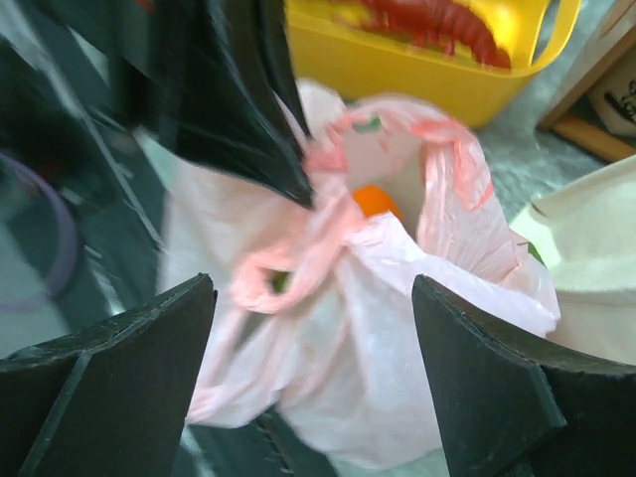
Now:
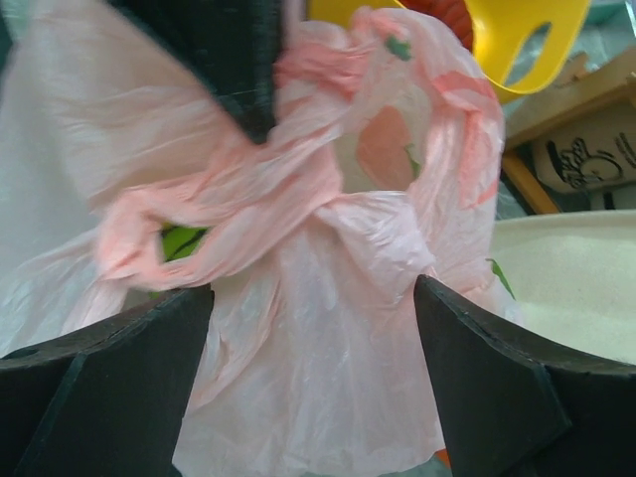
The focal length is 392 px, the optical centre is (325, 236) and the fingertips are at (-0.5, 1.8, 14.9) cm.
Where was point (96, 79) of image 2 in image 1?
[219, 199]
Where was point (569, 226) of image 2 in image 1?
[624, 173]
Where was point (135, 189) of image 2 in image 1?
[253, 254]
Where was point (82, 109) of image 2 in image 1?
[216, 216]
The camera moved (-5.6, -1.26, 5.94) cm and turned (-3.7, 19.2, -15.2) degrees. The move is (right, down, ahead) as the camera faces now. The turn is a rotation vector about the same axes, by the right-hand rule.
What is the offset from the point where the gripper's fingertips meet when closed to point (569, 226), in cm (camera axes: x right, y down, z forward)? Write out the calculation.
In image 1: (624, 173)
Lens distortion: small
Corrected for the turn = (624, 173) rotated by (3.7, -19.2, 15.2) degrees = (463, 212)
Shift in x = 463 - 569 = -106 px
Pixels from centre = 463 - 325 = 138 px
Depth = (focal length × move right - pixels from centre × move ahead) / shift = (392 × (-5.6) - 138 × 5.94) / (-106) = (-2195.2 - 819.72) / (-106) = -3014.92 / (-106) = 28.4 cm
Right of the camera ≈ 17.9 cm
Down from the camera ≈ -0.8 cm
From the fingertips = (right, down, depth) - fingertips = (17.9, -0.8, 28.4) - (-0.5, 1.8, 14.9) = (18.4, -2.6, 13.5) cm
Between the fingers? no
